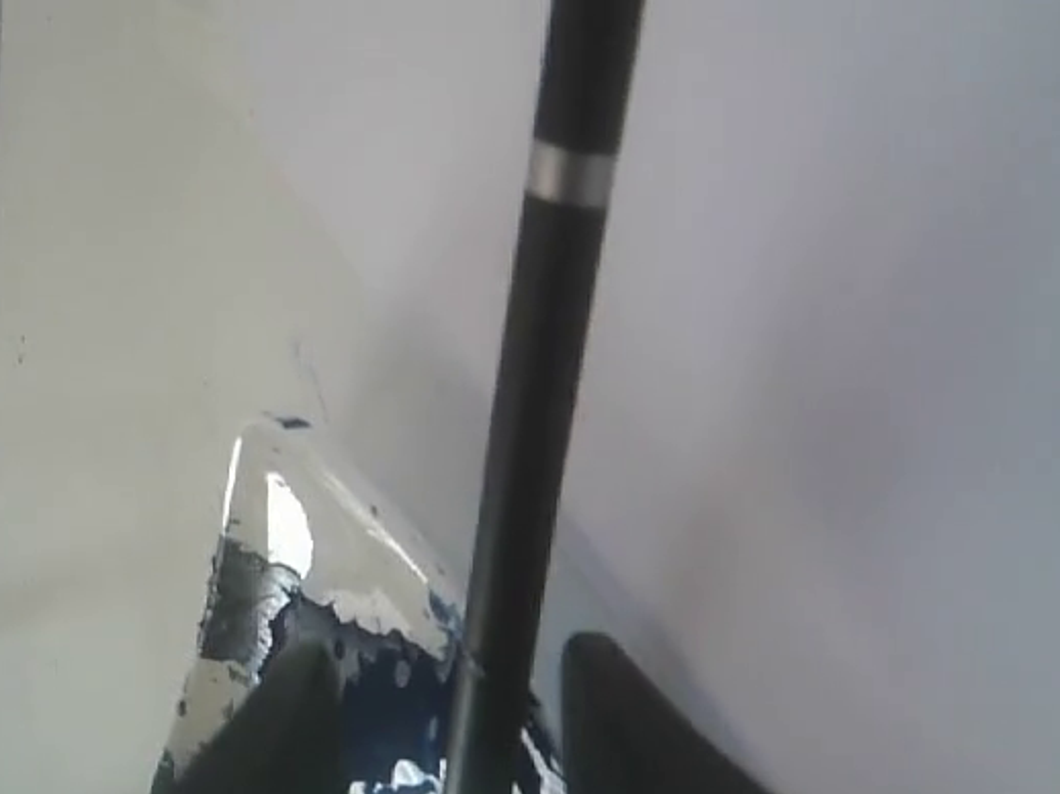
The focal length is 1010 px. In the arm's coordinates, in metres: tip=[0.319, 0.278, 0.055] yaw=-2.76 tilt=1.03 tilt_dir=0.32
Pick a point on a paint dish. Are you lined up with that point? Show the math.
Paint dish: at (322, 563)
Going straight down, the gripper lands at: (741, 632)
Gap right in the image ≈ -0.117 m
Gap up in the image ≈ -0.033 m, ignoring height (the point only appears above the landing spot because of the viewpoint)
Image right, in the arm's axes = (cos(yaw), sin(yaw)) = (cos(-2.76), sin(-2.76)) = (-0.928, -0.372)
Image up, in the arm's axes = (-sin(yaw), cos(yaw)) = (0.372, -0.928)
Move = gap right * image right + gap up * image up = -0.117 * (-0.928, -0.372) + (-0.033) * (0.372, -0.928) = (0.096, 0.074) m
Target = tip + move = (0.319, 0.278) + (0.096, 0.074) = (0.415, 0.352) m
Distance to move = sqrt(0.096^2 + 0.074^2) = 0.121 m
Lined up (within 0.02 m)? 0.121 >= 0.02, so no
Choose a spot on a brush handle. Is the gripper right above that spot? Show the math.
Brush handle: at (590, 31)
Going straight down, the gripper lands at: (741, 632)
Gap right in the image ≈ 0.003 m
Gap up in the image ≈ 0.077 m
Image right, in the arm's axes = (cos(yaw), sin(yaw)) = (cos(-2.76), sin(-2.76)) = (-0.928, -0.372)
Image up, in the arm's axes = (-sin(yaw), cos(yaw)) = (0.372, -0.928)
Move = gap right * image right + gap up * image up = 0.003 * (-0.928, -0.372) + 0.077 * (0.372, -0.928) = (0.026, -0.073) m
Target = tip + move = (0.319, 0.278) + (0.026, -0.073) = (0.345, 0.205) m
Distance to move = sqrt(0.026^2 + (-0.073)^2) = 0.077 m
Lined up (within 0.02 m)? 0.077 >= 0.02, so no
